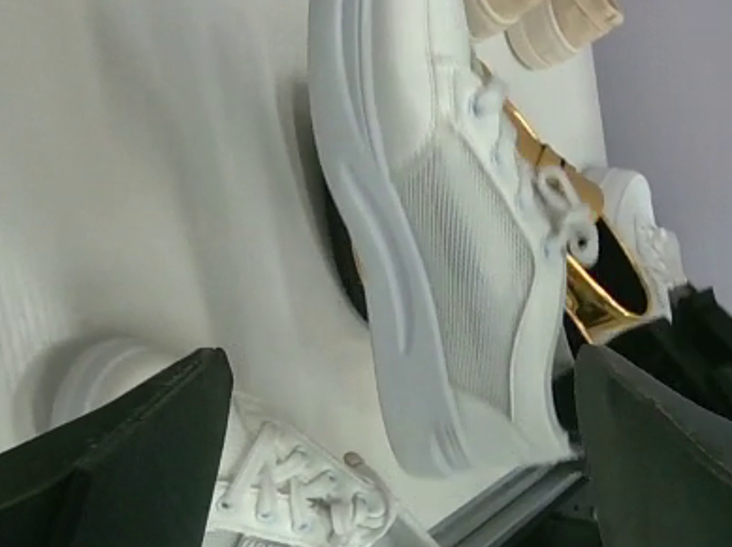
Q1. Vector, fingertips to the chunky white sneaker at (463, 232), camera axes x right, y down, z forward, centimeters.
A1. [2.4, -3.3, 11.4]

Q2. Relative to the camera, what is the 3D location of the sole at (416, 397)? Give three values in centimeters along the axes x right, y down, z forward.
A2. [0.9, 5.1, 29.8]

